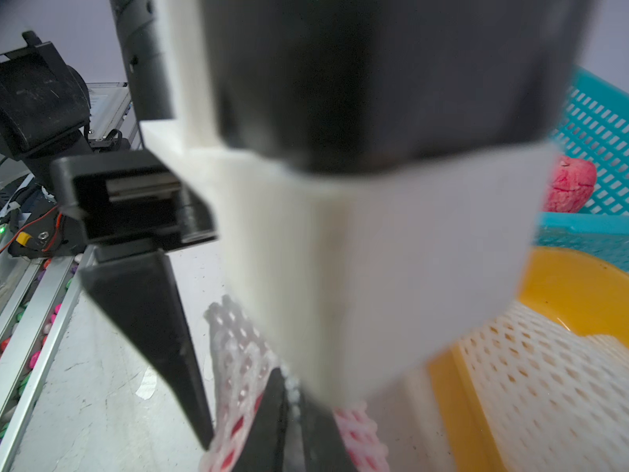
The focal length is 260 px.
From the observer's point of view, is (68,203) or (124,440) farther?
(124,440)

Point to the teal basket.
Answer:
(611, 142)

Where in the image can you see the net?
[236,367]

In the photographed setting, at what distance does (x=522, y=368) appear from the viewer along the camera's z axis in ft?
0.494

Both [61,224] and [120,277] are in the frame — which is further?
[61,224]

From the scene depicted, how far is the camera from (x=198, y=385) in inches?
3.68

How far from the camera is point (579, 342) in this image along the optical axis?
0.160 metres

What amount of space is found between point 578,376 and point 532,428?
0.032m

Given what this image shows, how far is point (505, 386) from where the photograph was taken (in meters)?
0.150

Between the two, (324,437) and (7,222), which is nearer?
(324,437)

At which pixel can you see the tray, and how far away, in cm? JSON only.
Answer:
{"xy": [591, 286], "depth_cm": 23.5}

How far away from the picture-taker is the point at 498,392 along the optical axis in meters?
0.152

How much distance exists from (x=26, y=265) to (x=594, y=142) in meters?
0.655

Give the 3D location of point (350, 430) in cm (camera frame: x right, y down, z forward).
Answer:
(1.2, 6.4, 9.7)

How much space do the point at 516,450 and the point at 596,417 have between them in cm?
3.6

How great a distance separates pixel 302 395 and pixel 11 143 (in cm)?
33.4

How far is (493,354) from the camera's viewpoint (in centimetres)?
16.3

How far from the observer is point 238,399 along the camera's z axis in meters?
0.097

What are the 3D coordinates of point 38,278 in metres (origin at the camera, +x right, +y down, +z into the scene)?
(-0.280, 0.040, 0.243)

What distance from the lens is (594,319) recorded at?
9.45 inches
